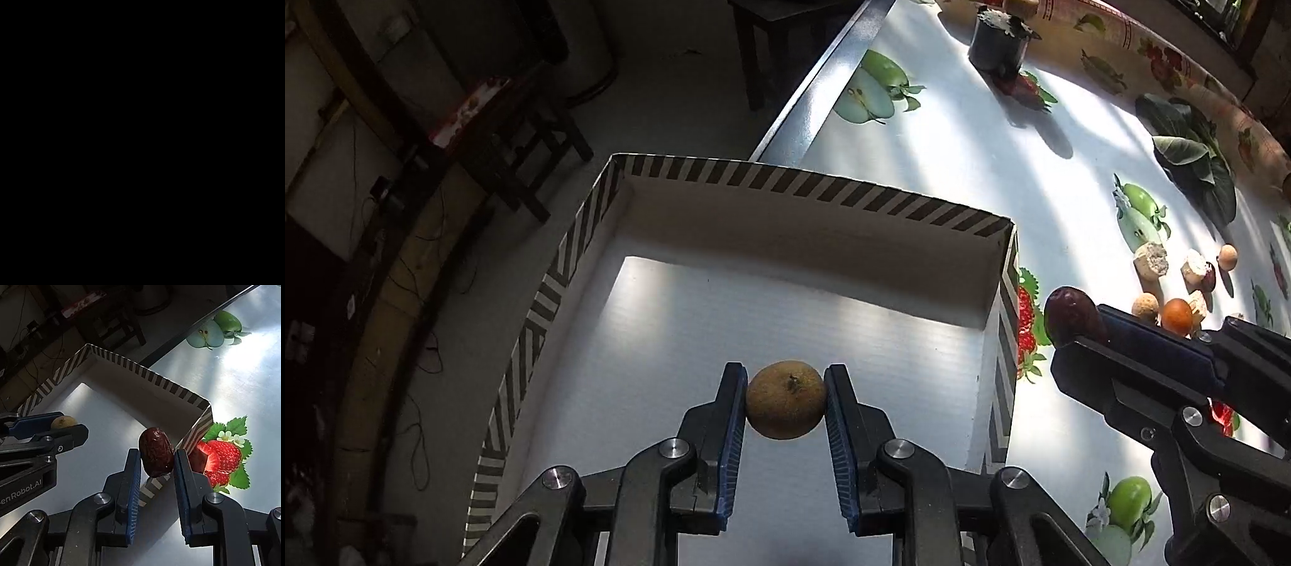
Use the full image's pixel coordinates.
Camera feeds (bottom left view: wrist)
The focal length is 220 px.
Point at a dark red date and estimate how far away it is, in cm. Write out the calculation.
Location: (156, 456)
Endpoints: (150, 428), (162, 476)
Size in the image = sqrt((162 - 150)^2 + (476 - 428)^2) = 49 px
Actual size ≈ 2.9 cm
Distance = focal length * actual size / size in the image = 220 * 2.9 / 49 = 13.0 cm
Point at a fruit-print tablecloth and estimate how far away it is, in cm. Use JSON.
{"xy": [275, 390], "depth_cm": 23.5}
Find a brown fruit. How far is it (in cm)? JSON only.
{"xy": [64, 421], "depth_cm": 18.5}
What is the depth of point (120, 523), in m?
0.069
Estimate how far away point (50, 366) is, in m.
1.530
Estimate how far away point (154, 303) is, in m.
1.822
